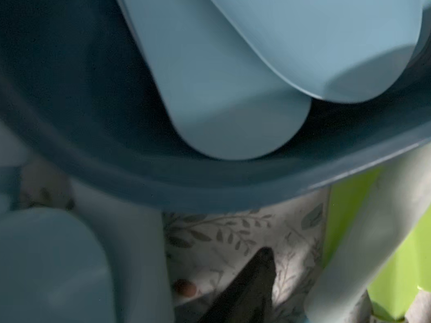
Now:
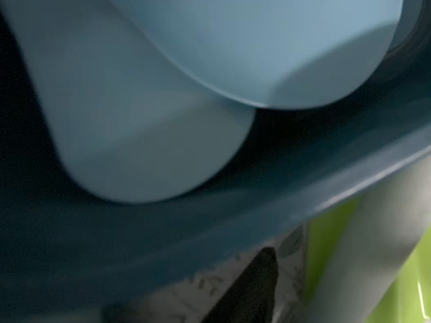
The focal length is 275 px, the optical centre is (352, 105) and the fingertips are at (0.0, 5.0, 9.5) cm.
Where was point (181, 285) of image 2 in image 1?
[222, 243]
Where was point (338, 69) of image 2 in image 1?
[371, 75]
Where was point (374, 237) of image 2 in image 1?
[386, 210]
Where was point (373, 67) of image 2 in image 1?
[396, 76]
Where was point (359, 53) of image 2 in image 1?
[387, 64]
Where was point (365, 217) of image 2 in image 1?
[380, 194]
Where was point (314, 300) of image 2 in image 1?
[329, 266]
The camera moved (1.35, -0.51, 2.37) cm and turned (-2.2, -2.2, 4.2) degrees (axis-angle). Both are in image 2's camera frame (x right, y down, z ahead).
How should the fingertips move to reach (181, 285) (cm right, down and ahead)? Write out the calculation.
In image 1: (222, 243)
Lens distortion: small
Without the rotation = (222, 243) rotated by (2.2, 2.2, -4.2) degrees = (247, 236)
Parallax in x = 247 − 181 = 66 px
Pixels from centre = 247 − 352 = -105 px
Depth = (focal length × move right − pixels from centre × move ahead) ÷ parallax = (275 × 1.35 − (-105) × 2.37) ÷ 66 = (371.25 − (-248.85)) ÷ 66 = 620.1 ÷ 66 = 9.4 cm
Right of the camera ≈ -5.9 cm
Down from the camera ≈ 5.8 cm
Offset = (right, down, depth) − fingertips = (-5.9, 5.8, 9.4) − (0.0, 5.0, 9.5) = (-5.9, 0.8, -0.1) cm
Is that point where the fingertips would close? no
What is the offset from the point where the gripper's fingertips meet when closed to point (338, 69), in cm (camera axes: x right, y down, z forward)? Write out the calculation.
In image 1: (371, 75)
Lens distortion: small
Without the rotation = (371, 75) rotated by (2.2, 2.2, -4.2) degrees = (379, 62)
Parallax in x = 379 − 338 = 41 px
Pixels from centre = 379 − 352 = 27 px
Depth = (focal length × move right − pixels from centre × move ahead) ÷ parallax = (275 × 1.35 − 27 × 2.37) ÷ 41 = (371.25 − 63.99) ÷ 41 = 307.26 ÷ 41 = 7.5 cm
Right of the camera = (x − centre x) × depth ÷ focal length = (338 − 352) × 7.5 ÷ 275 = -0.4 cm
Down from the camera = (y − centre y) × depth ÷ focal length = (69 − 105) × 7.5 ÷ 275 = -1.0 cm
Offset = (right, down, depth) − fingertips = (-0.4, -1.0, 7.5) − (0.0, 5.0, 9.5) = (-0.4, -6.0, -2.0) cm
Is that point where the fingertips would close? no
